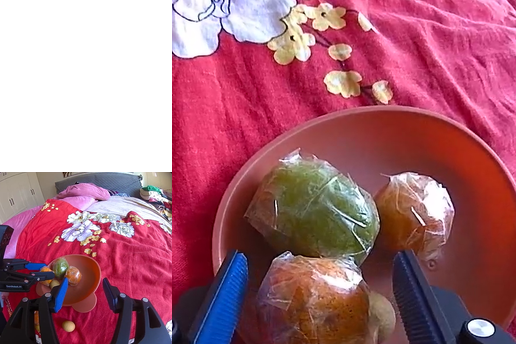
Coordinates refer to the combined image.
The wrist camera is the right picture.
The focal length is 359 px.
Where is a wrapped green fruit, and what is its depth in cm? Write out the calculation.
Pixel: (313, 209)
Edge pixels: (260, 185), (374, 242)
Size in the image = sqrt((374 - 260)**2 + (242 - 185)**2) = 127 px
Physical size ~ 5.1 cm
Depth = focal length * physical size / size in the image = 359 * 5.1 / 127 = 14.4 cm
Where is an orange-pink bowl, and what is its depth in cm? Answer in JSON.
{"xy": [481, 174], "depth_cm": 18.4}
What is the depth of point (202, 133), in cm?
16.3
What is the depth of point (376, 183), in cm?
17.7
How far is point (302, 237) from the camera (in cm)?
13.4
